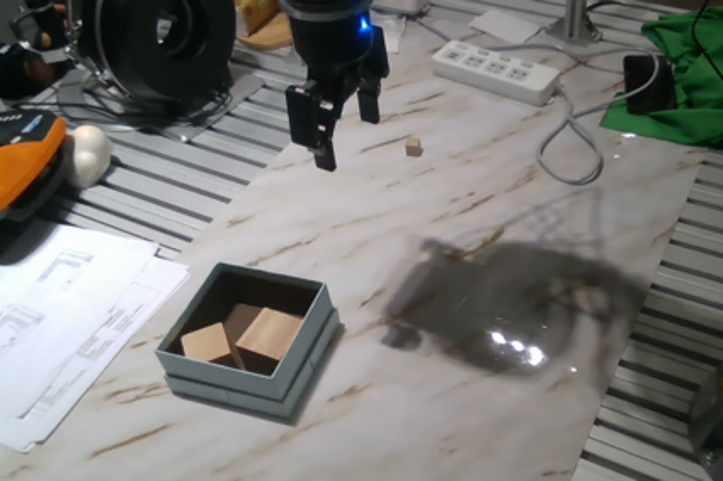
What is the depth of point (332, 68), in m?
0.75
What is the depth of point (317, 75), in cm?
74.2
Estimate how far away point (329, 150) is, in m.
0.79
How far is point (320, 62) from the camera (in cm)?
73.0
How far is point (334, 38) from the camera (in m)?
0.71
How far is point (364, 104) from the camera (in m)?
0.85
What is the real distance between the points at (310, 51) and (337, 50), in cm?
2.6
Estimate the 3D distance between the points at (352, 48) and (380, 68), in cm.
10.7
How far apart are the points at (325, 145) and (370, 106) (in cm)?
9.5
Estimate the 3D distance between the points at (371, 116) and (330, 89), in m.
0.11
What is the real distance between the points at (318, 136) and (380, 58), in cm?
12.6
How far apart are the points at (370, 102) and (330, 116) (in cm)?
9.4
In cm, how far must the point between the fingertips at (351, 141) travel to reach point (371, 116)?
4.3
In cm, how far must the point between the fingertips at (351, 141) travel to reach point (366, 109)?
4.4
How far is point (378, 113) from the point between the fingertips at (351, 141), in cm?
4.6
